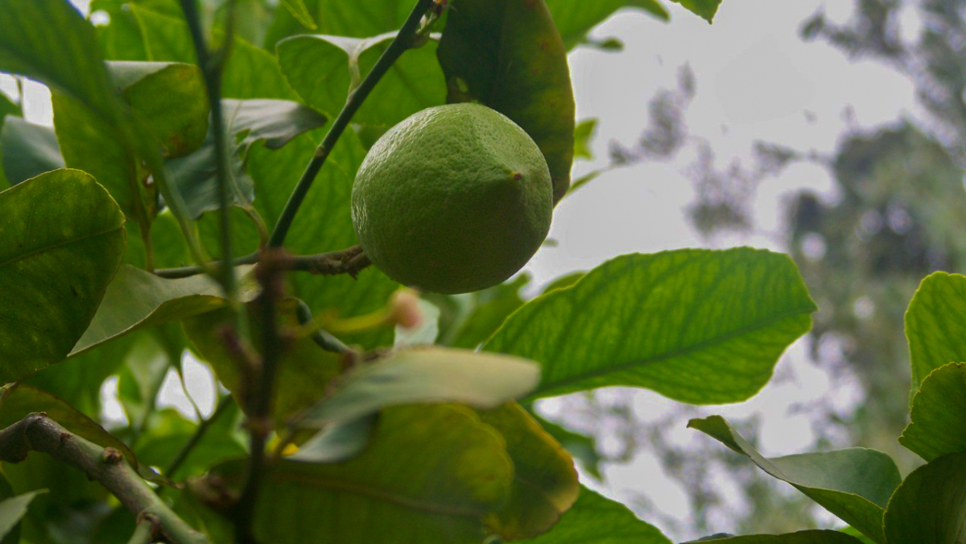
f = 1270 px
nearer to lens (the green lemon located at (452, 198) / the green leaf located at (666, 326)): the green lemon
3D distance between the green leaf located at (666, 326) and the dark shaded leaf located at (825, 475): 69 millimeters
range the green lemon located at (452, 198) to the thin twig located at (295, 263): 63 millimeters
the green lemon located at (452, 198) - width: 53 millimeters
